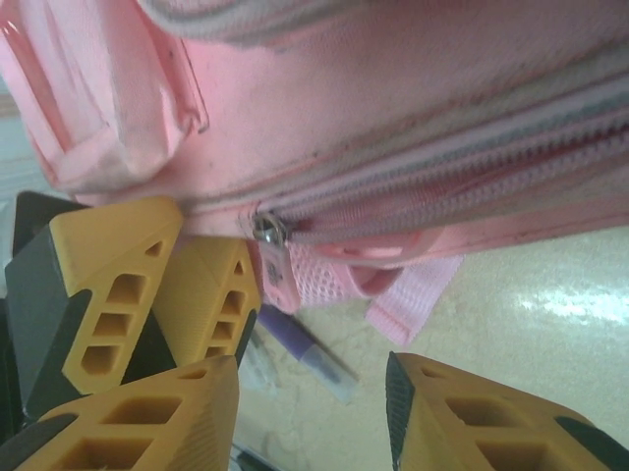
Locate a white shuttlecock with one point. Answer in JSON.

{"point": null}

Which has the larger distance to the camera, the point at column 110, row 261 or the purple pen? Answer in JSON.

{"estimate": "purple pen"}

Is the point at column 428, row 338 less than 40 centimeters out from the lens? Answer in JSON.

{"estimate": true}

